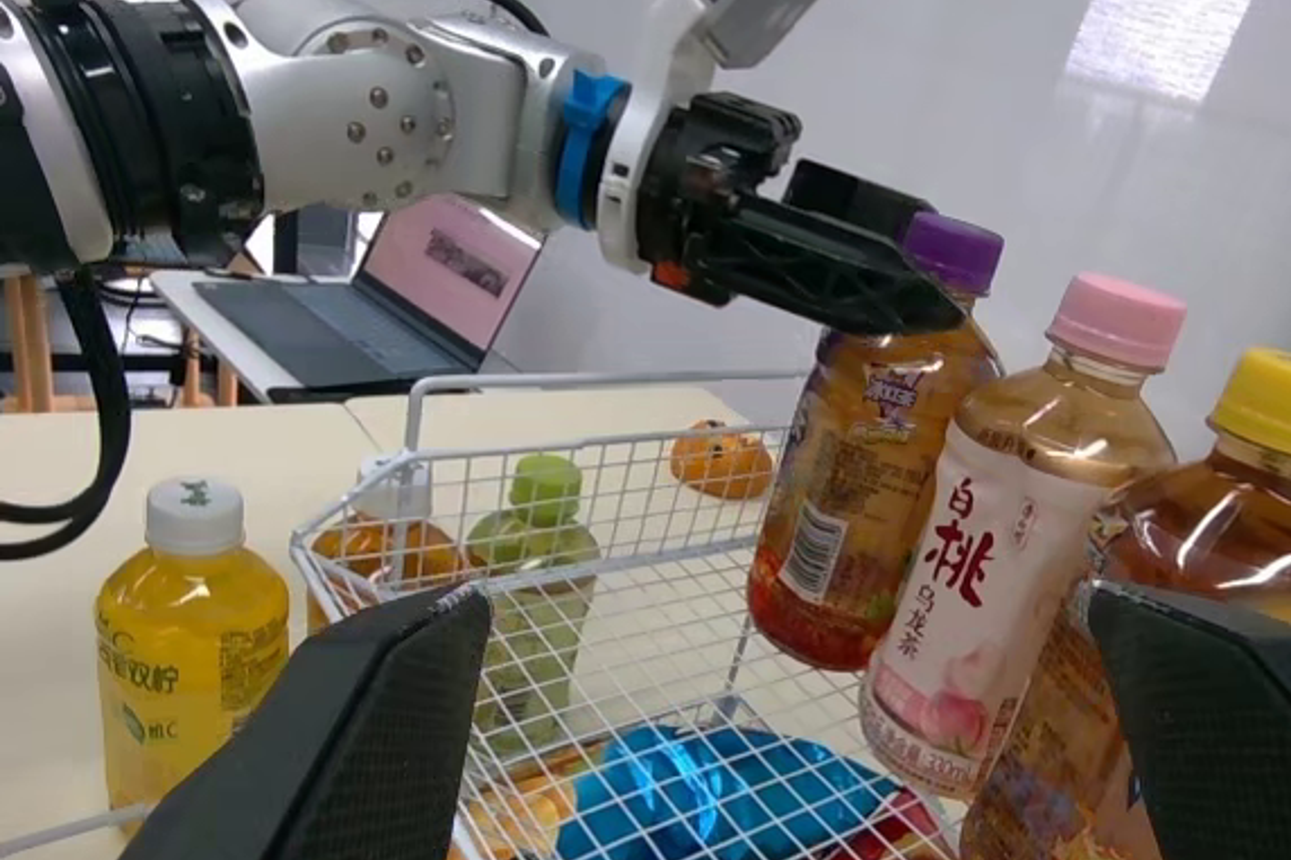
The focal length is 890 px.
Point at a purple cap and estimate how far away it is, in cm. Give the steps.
Position in the image: (955, 251)
Endpoints: (905, 236), (997, 267)
Span in the image = √((997 − 905)² + (267 − 236)²) = 97 px
Real span ≈ 2.9 cm
Depth = focal length × real span ÷ span in the image = 890 × 2.9 ÷ 97 = 26.6 cm
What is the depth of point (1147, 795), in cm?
9.3
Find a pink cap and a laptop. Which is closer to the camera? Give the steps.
Pink cap: pixel (1125, 321), depth ≈ 21.7 cm
Laptop: pixel (423, 308), depth ≈ 116.0 cm
Compare the depths: 21.7 < 116.0
Closer to the camera: pink cap
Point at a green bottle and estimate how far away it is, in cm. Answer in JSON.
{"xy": [533, 536], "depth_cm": 38.2}
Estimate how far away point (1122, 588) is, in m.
0.101
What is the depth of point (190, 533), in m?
0.293
